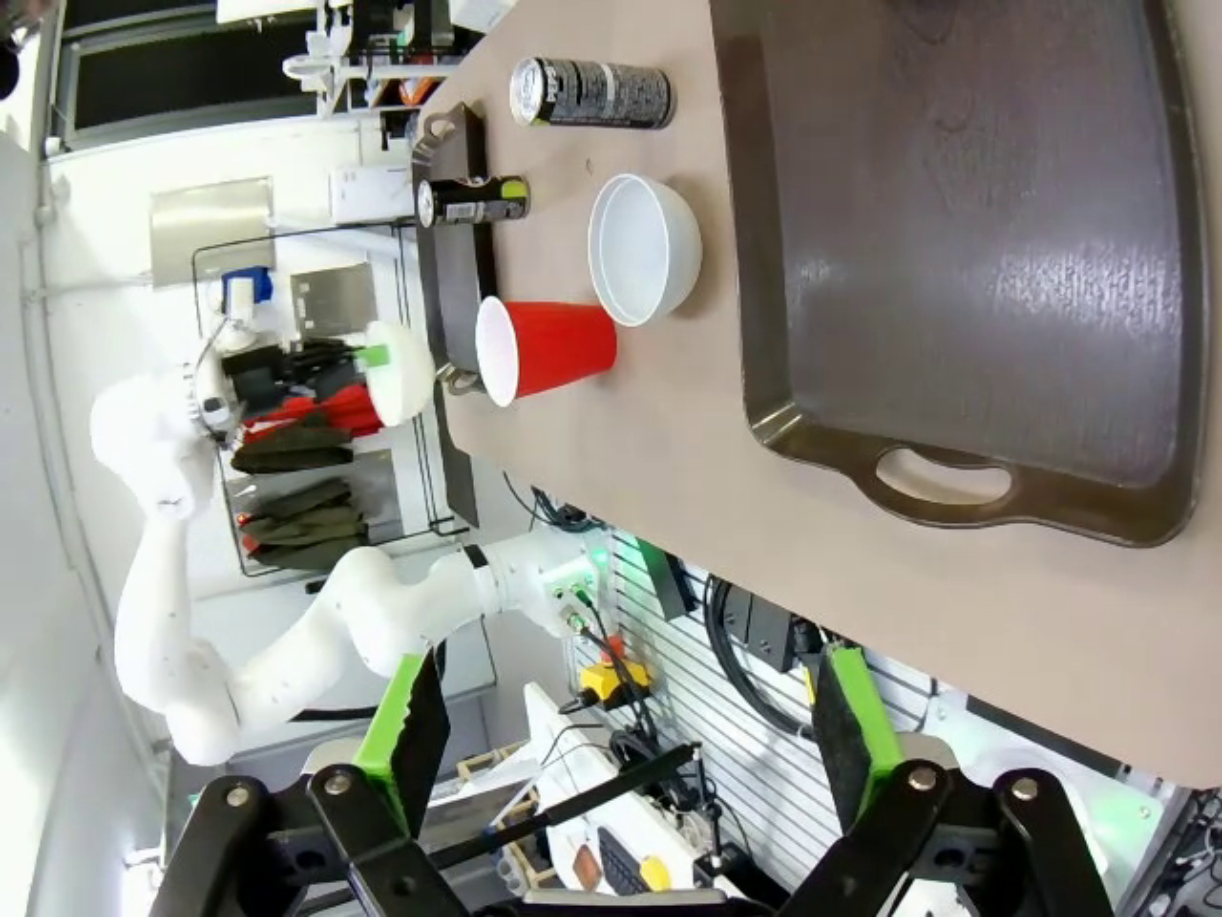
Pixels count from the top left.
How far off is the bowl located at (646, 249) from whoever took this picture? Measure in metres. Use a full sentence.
The estimated depth of the bowl located at (646, 249) from the camera is 0.538 metres.
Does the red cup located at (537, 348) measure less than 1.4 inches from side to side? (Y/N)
N
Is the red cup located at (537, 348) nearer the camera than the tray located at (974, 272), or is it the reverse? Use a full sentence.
Of the red cup located at (537, 348) and the tray located at (974, 272), the camera is closer to the tray.
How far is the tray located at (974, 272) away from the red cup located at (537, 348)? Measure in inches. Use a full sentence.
Between the tray located at (974, 272) and the red cup located at (537, 348), the distance is 14.3 inches.
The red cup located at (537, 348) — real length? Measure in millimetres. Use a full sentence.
Lengthwise, the red cup located at (537, 348) comes in at around 130 millimetres.
